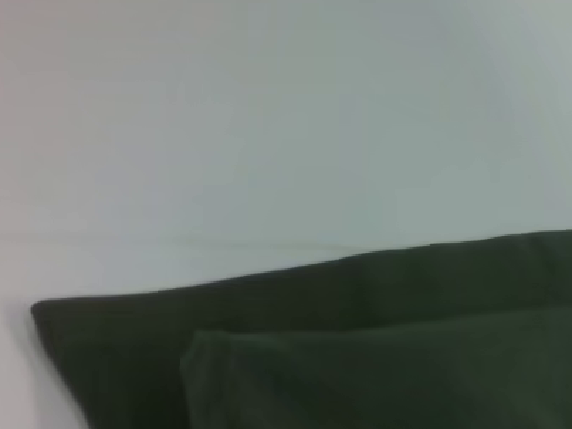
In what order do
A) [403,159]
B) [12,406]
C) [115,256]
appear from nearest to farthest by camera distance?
1. [12,406]
2. [115,256]
3. [403,159]

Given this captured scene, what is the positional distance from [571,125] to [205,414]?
0.344 meters

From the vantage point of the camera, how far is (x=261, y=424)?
298mm

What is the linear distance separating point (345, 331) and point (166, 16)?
0.727 feet

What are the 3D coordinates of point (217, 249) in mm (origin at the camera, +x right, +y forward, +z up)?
(-29, 364, -15)

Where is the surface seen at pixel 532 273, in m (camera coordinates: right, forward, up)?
(0.121, 0.418, -0.029)

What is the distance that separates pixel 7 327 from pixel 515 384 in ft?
0.655

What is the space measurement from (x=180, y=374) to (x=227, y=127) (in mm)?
153

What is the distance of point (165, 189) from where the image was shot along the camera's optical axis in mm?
380

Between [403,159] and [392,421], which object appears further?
[403,159]

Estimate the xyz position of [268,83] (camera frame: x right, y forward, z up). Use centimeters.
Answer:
(-0.9, 46.7, 7.0)

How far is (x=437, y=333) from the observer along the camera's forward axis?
36.4cm

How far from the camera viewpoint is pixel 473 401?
33.8cm

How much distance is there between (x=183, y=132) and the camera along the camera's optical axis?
1.355 feet

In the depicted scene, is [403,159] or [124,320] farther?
[403,159]

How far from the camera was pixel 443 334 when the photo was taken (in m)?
0.364

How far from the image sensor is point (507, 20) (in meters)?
0.626

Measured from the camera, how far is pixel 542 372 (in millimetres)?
365

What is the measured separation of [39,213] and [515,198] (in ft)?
0.821

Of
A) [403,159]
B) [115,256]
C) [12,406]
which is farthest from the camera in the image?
[403,159]

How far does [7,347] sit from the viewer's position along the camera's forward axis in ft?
0.982

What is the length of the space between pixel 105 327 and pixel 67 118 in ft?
0.385

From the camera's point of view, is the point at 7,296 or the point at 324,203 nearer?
the point at 7,296
